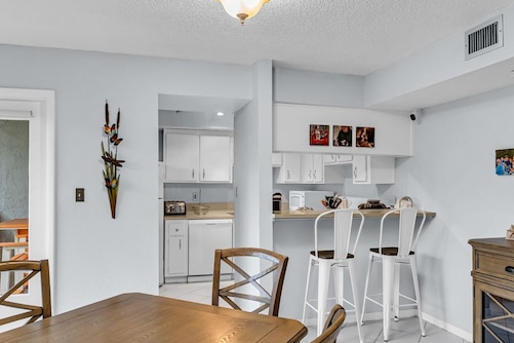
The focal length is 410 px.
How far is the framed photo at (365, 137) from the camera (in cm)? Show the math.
Endpoints: (365, 126), (365, 147)
True size ≈ 20.9 cm
Size in pixels = 147 - 126 = 21 px
Depth = focal length × true size / size in pixels = 410 × 20.9 / 21 = 408.0 cm
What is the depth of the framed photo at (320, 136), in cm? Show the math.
Endpoints: (319, 124), (319, 146)
True size ≈ 20.7 cm
Size in pixels = 146 - 124 = 22 px
Depth = focal length × true size / size in pixels = 410 × 20.7 / 22 = 385.8 cm
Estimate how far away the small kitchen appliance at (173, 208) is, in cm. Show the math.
Endpoints: (164, 208), (186, 208)
True size ≈ 30.6 cm
Size in pixels = 186 - 164 = 22 px
Depth = focal length × true size / size in pixels = 410 × 30.6 / 22 = 570.3 cm
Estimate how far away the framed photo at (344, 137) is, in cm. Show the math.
Endpoints: (342, 125), (342, 147)
True size ≈ 20.7 cm
Size in pixels = 147 - 125 = 22 px
Depth = focal length × true size / size in pixels = 410 × 20.7 / 22 = 385.8 cm
